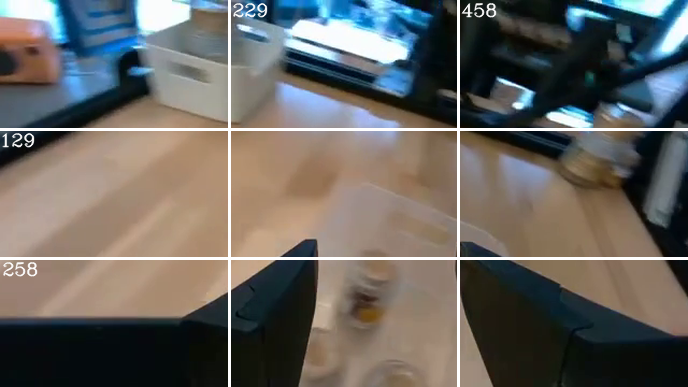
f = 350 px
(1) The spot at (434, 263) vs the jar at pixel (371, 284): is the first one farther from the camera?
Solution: yes
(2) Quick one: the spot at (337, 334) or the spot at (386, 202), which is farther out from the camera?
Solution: spot at (386, 202)
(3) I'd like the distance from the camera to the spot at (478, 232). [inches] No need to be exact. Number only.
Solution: 16
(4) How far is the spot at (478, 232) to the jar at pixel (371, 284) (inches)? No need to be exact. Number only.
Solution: 8
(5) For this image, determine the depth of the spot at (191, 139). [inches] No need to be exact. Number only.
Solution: 17
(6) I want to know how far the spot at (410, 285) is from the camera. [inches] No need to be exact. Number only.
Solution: 13
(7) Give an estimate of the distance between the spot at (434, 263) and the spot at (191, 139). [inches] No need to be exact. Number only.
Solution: 13
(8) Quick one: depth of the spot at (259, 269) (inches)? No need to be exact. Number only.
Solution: 12
